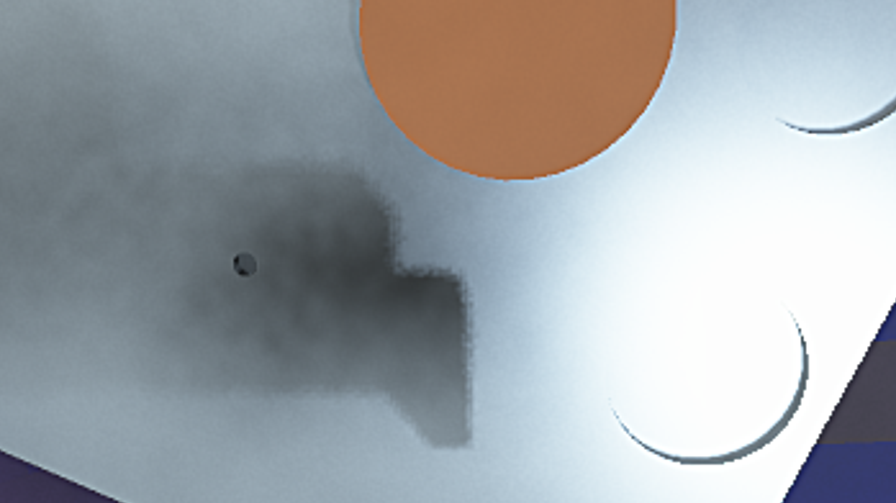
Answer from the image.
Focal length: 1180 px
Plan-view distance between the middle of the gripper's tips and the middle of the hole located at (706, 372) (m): 0.075
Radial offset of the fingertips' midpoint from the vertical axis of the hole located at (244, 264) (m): 0.055
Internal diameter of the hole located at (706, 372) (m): 0.036
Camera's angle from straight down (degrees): 10
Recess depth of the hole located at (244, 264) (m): 0.005
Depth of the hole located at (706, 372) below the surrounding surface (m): 0.003
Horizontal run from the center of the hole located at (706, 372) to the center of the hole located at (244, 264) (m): 0.085
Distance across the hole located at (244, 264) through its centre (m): 0.004
